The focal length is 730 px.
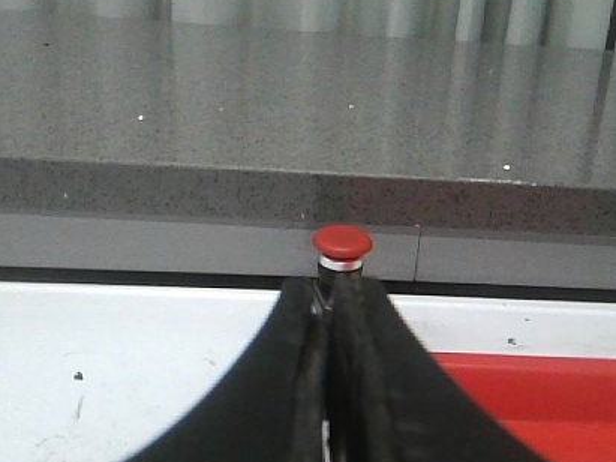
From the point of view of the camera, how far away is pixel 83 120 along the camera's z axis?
0.602 metres

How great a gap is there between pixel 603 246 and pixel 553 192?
0.218 feet

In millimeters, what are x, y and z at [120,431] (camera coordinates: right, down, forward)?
(-100, 106, 413)

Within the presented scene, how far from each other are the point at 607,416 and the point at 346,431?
15.02 inches

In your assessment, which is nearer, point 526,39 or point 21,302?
point 21,302

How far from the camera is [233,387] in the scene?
0.087 m

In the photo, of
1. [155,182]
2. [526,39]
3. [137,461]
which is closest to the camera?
[137,461]

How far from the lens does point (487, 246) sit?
1.834 ft

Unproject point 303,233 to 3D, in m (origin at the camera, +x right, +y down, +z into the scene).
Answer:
(-0.003, 0.002, 0.548)

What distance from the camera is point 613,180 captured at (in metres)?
0.541

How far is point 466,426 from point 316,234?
1.292 ft

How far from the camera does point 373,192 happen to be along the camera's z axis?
0.528 meters

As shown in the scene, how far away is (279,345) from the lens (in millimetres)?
99

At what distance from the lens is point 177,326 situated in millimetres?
511

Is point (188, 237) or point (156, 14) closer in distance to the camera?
point (188, 237)

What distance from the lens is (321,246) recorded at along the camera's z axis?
0.460 meters

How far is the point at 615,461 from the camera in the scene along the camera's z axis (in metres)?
0.405

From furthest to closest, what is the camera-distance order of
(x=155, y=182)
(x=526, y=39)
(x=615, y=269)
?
(x=526, y=39), (x=615, y=269), (x=155, y=182)

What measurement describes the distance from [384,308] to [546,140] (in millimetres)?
564

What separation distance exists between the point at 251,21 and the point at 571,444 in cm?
86.5

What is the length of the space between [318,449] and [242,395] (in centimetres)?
1.1

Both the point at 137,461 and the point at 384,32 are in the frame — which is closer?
the point at 137,461

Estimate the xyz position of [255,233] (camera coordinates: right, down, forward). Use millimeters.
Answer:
(-39, 1, 549)
